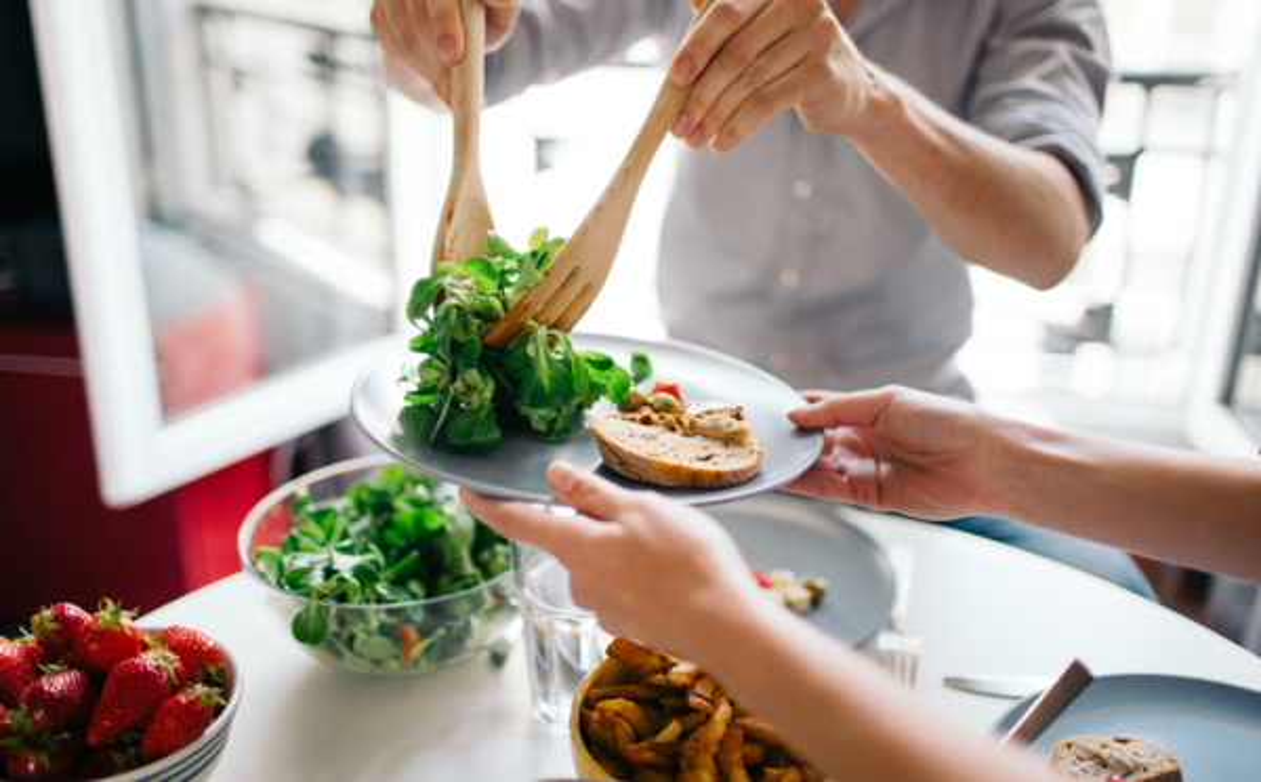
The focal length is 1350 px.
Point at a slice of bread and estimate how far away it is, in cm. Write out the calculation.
Pixel: (679, 446)
Edges: (595, 440), (761, 453)
Size in pixels = √((761 − 595)² + (453 − 440)²) = 167 px
Actual size ≈ 10.4 cm
Depth = focal length × actual size / size in pixels = 1350 × 10.4 / 167 = 84.1 cm
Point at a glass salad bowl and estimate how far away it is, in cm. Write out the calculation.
Pixel: (379, 568)
Edges: (244, 522), (515, 616)
Size in pixels = √((515 − 244)² + (616 − 522)²) = 287 px
Actual size ≈ 19.6 cm
Depth = focal length × actual size / size in pixels = 1350 × 19.6 / 287 = 92.2 cm
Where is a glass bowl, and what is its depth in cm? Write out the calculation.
Pixel: (375, 619)
Edges: (246, 518), (482, 650)
Size in pixels = √((482 − 246)² + (650 − 518)²) = 270 px
Actual size ≈ 17.7 cm
Depth = focal length × actual size / size in pixels = 1350 × 17.7 / 270 = 88.5 cm
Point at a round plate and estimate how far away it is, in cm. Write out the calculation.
Pixel: (579, 448)
Edges: (364, 431), (822, 431)
Size in pixels = 822 − 364 = 458 px
Actual size ≈ 29.4 cm
Depth = focal length × actual size / size in pixels = 1350 × 29.4 / 458 = 86.7 cm
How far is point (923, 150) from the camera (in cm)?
111.4
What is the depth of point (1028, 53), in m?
1.243
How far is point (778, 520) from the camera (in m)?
1.072
